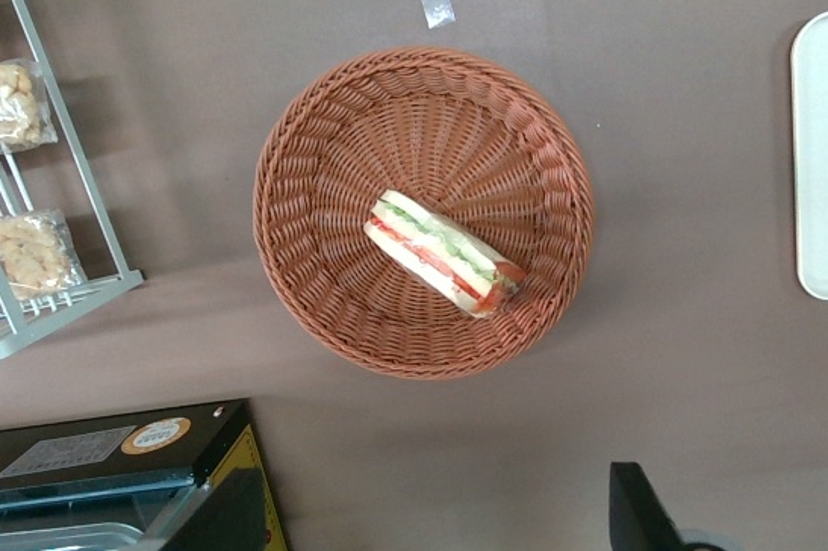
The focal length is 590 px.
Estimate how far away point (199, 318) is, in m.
0.599
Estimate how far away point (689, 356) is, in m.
0.593
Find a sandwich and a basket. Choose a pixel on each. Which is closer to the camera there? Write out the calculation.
Sandwich: pixel (444, 255), depth ≈ 47.3 cm
Basket: pixel (314, 189), depth ≈ 54.7 cm
Compare the depths: 47.3 < 54.7
Closer: sandwich
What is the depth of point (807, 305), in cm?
57.5
